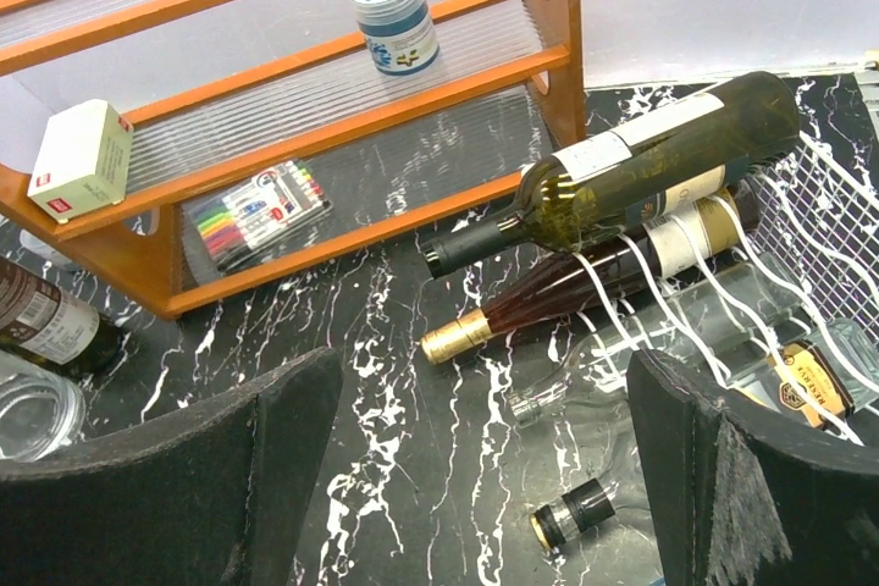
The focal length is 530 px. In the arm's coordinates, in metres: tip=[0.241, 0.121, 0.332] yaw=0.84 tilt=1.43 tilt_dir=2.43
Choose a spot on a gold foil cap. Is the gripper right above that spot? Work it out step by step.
Gold foil cap: pixel (466, 332)
Spot straight below the gripper: (563, 518)
Offset right in the image ~ -0.076 m
Offset up in the image ~ 0.159 m
Image right, in the arm's axes = (cos(yaw), sin(yaw)) = (cos(0.84), sin(0.84)) = (0.667, 0.745)
Image up, in the arm's axes = (-sin(yaw), cos(yaw)) = (-0.745, 0.667)
Move = offset right * image right + offset up * image up = -0.076 * (0.667, 0.745) + 0.159 * (-0.745, 0.667) = (-0.169, 0.049) m
Target = tip + move = (0.241, 0.121) + (-0.169, 0.049) = (0.072, 0.170) m
Length of the move = sqrt((-0.169)**2 + 0.049**2) = 0.176 m
Lined up (within 0.02 m)? 0.176 >= 0.02, so no
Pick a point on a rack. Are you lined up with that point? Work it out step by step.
Rack: pixel (311, 104)
Spot straight below the gripper: (563, 518)
Offset right in the image ~ -0.206 m
Offset up in the image ~ 0.357 m
Image right, in the arm's axes = (cos(yaw), sin(yaw)) = (cos(0.84), sin(0.84)) = (0.667, 0.745)
Image up, in the arm's axes = (-sin(yaw), cos(yaw)) = (-0.745, 0.667)
Move = offset right * image right + offset up * image up = -0.206 * (0.667, 0.745) + 0.357 * (-0.745, 0.667) = (-0.403, 0.085) m
Target = tip + move = (0.241, 0.121) + (-0.403, 0.085) = (-0.162, 0.206) m
Length of the move = sqrt((-0.403)**2 + 0.085**2) = 0.412 m
Lined up (within 0.02 m)? 0.412 >= 0.02, so no
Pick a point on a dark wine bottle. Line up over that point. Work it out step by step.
Dark wine bottle: pixel (722, 133)
Spot straight below the gripper: (563, 518)
Offset right in the image ~ 0.136 m
Offset up in the image ~ 0.230 m
Image right, in the arm's axes = (cos(yaw), sin(yaw)) = (cos(0.84), sin(0.84)) = (0.667, 0.745)
Image up, in the arm's axes = (-sin(yaw), cos(yaw)) = (-0.745, 0.667)
Move = offset right * image right + offset up * image up = 0.136 * (0.667, 0.745) + 0.230 * (-0.745, 0.667) = (-0.081, 0.255) m
Target = tip + move = (0.241, 0.121) + (-0.081, 0.255) = (0.160, 0.376) m
Length of the move = sqrt((-0.081)**2 + 0.255**2) = 0.268 m
Lined up already (within 0.02 m)? 0.268 >= 0.02, so no
